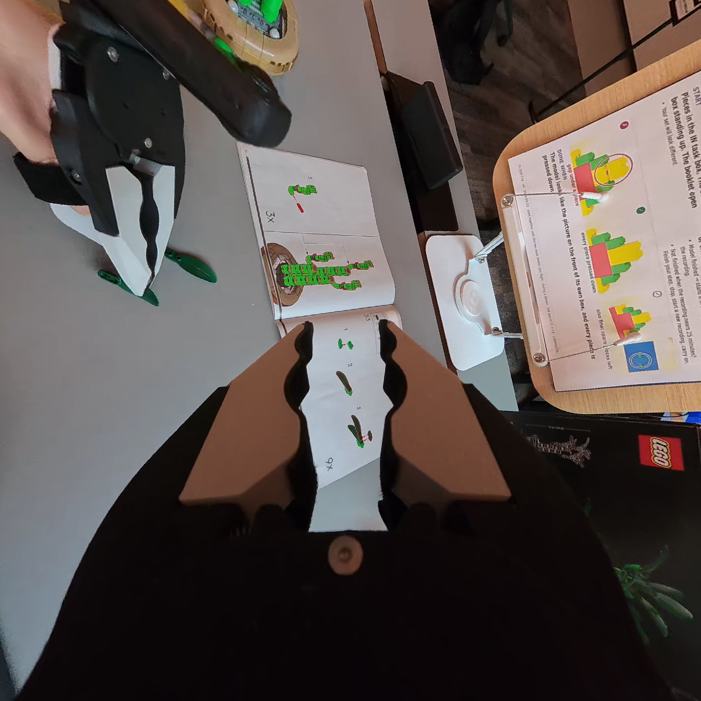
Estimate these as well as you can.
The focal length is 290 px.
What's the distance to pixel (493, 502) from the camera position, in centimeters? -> Looks like 6.2 cm.
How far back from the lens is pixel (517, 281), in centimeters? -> Approximately 35.4 cm.
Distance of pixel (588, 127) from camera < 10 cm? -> nope
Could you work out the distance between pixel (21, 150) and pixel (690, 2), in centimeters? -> The distance is about 341.9 cm.
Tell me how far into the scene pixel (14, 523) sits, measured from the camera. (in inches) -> I'd say 7.9 in.
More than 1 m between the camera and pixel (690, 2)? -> yep
